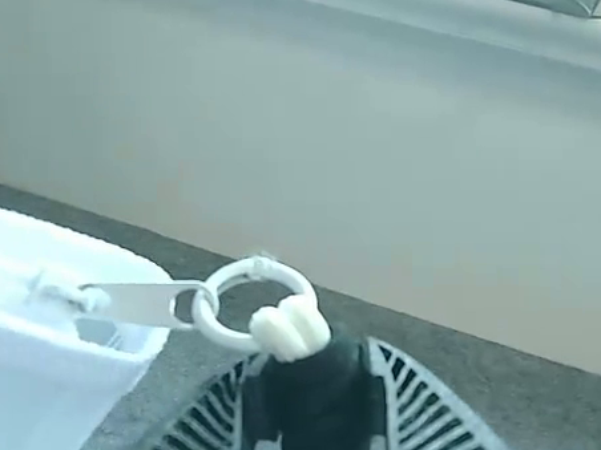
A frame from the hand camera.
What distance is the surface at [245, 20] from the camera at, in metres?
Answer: It's 0.475 metres away.
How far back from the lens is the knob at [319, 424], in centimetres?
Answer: It's roughly 11.5 centimetres from the lens.
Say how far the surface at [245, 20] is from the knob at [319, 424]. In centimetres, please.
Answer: It comes to 41.3 centimetres.
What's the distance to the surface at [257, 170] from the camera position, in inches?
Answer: About 20.4 inches from the camera.
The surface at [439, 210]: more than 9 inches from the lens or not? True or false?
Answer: true
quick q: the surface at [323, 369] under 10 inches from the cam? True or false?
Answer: true
